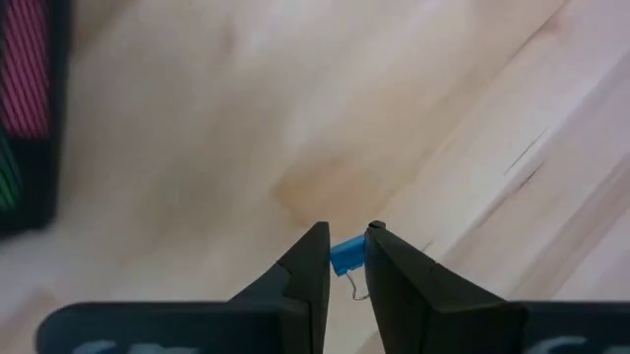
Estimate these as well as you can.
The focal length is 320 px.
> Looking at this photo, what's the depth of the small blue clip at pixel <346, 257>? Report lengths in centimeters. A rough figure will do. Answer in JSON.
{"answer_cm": 10}
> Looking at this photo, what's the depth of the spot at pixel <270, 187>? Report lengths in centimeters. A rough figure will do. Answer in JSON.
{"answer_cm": 15}
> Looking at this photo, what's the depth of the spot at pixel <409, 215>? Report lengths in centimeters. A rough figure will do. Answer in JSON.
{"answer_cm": 16}
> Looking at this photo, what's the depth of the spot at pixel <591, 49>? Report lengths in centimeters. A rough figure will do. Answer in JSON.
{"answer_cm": 17}
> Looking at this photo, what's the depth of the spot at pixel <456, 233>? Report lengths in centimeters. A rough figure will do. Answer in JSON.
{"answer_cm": 17}
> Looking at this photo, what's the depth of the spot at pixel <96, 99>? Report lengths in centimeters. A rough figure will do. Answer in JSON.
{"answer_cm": 13}
